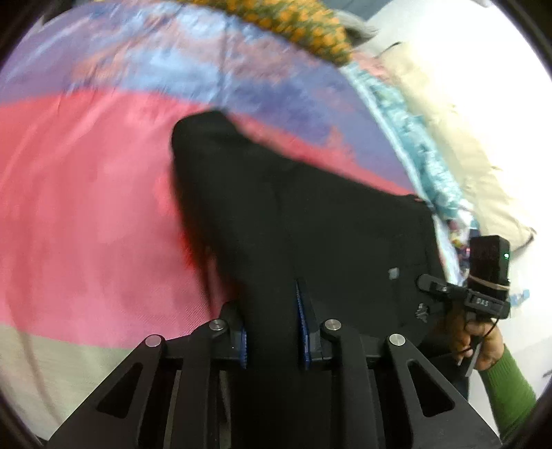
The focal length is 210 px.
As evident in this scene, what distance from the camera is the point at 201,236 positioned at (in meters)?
0.163

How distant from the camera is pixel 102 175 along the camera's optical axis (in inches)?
5.24

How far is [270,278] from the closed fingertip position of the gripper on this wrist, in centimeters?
3.3

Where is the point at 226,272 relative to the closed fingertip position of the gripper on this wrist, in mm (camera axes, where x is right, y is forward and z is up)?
(-24, -25, 12)

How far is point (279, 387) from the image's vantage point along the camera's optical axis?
0.078m

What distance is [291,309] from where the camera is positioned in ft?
0.297

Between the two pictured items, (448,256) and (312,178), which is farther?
(448,256)

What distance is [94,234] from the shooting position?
116 mm

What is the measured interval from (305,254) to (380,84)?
1259 mm

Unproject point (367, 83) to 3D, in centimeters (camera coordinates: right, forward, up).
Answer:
(52.5, 89.2, 80.5)

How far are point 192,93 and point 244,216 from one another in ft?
0.748

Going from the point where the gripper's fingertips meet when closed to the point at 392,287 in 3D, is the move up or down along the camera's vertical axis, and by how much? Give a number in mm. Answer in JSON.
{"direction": "down", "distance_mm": 31}

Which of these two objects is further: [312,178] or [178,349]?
[312,178]

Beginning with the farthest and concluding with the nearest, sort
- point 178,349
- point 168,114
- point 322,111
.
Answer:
1. point 322,111
2. point 168,114
3. point 178,349

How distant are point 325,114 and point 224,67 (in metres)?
0.248

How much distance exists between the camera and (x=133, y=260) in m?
0.126

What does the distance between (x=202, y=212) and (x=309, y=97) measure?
0.440m

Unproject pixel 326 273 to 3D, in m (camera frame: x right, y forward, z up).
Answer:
(0.046, 0.177, -0.039)

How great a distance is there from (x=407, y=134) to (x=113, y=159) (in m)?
0.968

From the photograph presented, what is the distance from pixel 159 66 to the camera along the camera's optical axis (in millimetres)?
218

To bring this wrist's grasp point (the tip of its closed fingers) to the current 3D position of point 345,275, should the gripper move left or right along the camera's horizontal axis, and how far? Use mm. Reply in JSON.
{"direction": "right", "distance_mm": 67}

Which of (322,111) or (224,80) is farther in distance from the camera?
(322,111)

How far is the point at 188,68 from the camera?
24.7 centimetres

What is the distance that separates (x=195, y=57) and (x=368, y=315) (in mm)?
465

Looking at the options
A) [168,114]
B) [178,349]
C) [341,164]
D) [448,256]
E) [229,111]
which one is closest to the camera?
[178,349]

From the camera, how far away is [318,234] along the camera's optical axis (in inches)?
7.29

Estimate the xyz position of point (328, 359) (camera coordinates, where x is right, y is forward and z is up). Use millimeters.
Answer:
(19, 62, -45)
